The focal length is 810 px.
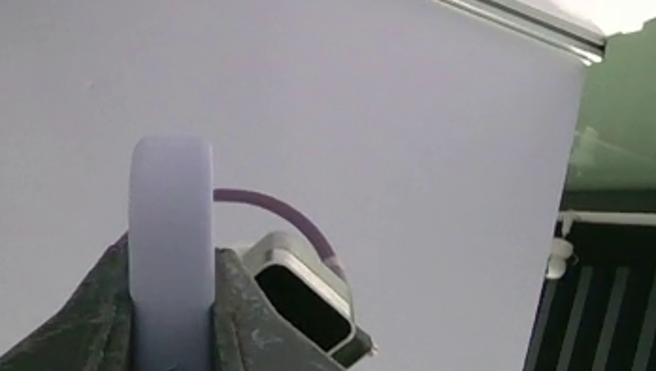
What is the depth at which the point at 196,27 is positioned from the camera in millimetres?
922

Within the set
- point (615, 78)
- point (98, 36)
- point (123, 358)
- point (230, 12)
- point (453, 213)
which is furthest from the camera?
point (615, 78)

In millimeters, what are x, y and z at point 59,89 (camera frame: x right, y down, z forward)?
(-298, -106, 863)

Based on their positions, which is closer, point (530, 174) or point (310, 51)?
point (310, 51)

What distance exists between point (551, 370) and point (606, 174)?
68.7 centimetres

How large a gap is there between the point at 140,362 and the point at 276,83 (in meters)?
0.864

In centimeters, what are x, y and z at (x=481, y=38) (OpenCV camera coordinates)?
(18.6, -18.5, 105.6)

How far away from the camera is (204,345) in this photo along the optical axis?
10.4 centimetres

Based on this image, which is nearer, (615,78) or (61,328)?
(61,328)

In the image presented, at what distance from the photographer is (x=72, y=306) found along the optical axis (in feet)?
0.347

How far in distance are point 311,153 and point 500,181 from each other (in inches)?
9.71

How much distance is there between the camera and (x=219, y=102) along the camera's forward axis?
92.8 cm

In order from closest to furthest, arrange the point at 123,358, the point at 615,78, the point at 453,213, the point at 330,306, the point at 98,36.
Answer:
the point at 123,358, the point at 330,306, the point at 98,36, the point at 453,213, the point at 615,78

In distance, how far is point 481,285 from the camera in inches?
40.70

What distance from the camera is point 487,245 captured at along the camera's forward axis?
1.040 metres

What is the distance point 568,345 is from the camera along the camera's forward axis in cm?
277.5

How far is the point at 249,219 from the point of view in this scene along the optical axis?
0.929 m

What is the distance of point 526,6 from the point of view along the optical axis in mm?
1056

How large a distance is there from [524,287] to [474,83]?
25.8 centimetres

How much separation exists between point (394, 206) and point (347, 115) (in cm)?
12.2

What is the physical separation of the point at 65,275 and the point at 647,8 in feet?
2.390

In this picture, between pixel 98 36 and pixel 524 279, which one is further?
pixel 524 279

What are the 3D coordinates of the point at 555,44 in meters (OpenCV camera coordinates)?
(0.281, -0.180, 1.084)
